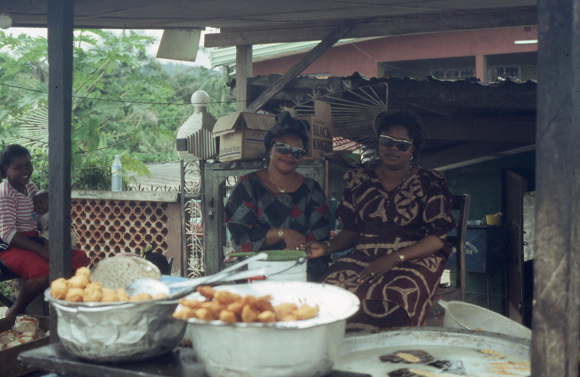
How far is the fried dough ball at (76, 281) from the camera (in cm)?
156.2
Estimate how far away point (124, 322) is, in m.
1.46
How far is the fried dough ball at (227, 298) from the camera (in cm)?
137.8
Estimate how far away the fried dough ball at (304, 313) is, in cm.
132.4
